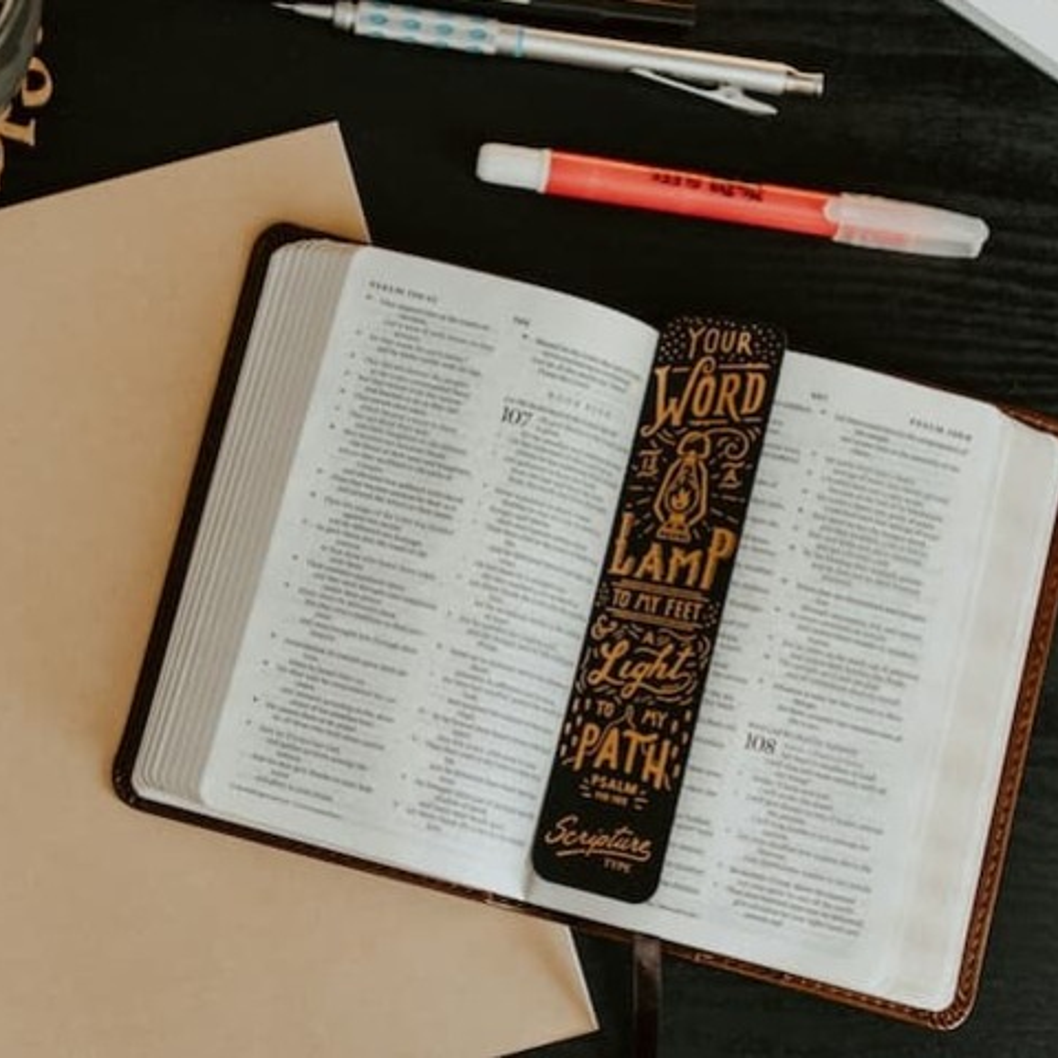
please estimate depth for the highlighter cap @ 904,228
about 65 centimeters
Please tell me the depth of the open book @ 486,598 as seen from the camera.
about 63 centimeters
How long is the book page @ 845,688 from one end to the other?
about 15 centimeters
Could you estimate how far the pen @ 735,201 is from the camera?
about 65 centimeters
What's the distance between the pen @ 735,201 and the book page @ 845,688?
about 13 centimeters
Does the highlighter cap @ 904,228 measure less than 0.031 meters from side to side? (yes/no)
yes
